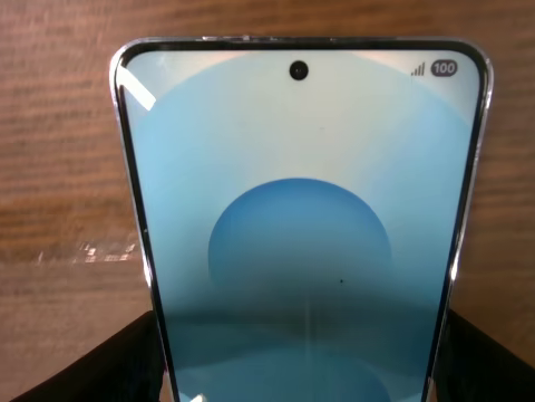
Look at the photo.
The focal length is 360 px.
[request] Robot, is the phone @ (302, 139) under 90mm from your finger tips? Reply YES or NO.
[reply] YES
